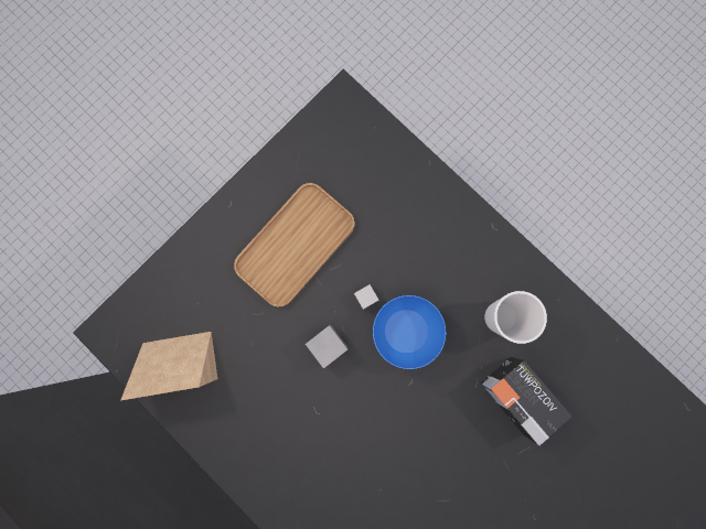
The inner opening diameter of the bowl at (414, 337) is 10.4 centimeters.
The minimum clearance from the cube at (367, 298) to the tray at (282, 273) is 6.7 centimeters.
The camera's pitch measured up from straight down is 6 degrees.
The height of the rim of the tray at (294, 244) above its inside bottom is 1.0 centimeters.
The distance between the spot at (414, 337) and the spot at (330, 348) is 13.2 centimeters.
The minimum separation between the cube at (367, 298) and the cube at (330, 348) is 5.5 centimeters.
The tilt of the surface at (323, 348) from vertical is 90 degrees.
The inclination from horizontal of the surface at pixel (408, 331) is 0 degrees.
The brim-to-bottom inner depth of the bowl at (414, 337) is 4.6 centimeters.
